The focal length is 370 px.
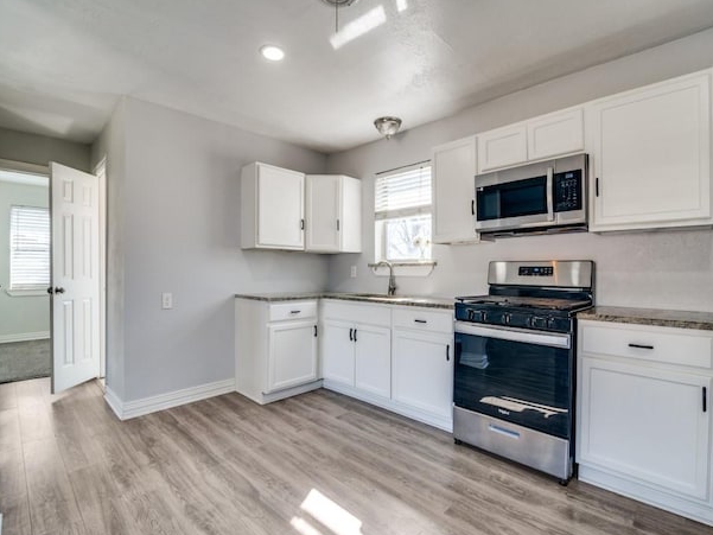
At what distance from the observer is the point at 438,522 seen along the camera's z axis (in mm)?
1681

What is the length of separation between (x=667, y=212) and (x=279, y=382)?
2938mm

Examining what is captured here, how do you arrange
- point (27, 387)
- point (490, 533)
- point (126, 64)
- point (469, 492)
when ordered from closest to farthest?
1. point (490, 533)
2. point (469, 492)
3. point (126, 64)
4. point (27, 387)

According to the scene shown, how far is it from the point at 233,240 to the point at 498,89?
2608 millimetres

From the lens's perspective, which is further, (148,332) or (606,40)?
(148,332)

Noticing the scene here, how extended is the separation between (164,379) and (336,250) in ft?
6.33

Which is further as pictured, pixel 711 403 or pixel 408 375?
pixel 408 375

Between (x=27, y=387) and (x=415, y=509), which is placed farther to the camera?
(x=27, y=387)

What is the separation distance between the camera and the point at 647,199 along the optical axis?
2.03 m

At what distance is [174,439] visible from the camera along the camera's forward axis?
2.50 m

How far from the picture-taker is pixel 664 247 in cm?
217

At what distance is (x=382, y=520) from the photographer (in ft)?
5.59

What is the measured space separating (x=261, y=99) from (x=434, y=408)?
2732 mm

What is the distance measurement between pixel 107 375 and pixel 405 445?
274 centimetres

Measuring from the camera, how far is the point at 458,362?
2.42m

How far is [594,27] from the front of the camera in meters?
2.05

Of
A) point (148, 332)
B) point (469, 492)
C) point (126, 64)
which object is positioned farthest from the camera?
point (148, 332)

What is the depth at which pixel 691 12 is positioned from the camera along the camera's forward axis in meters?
1.94

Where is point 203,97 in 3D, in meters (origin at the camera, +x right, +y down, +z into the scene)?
(-1.22, -1.35, 2.94)

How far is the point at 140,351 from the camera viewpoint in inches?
116

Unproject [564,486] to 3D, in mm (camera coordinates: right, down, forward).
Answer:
(1118, 1183, 1952)

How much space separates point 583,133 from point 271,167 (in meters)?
2.49

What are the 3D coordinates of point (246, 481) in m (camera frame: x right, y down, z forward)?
(-0.61, 1.18, 2.01)
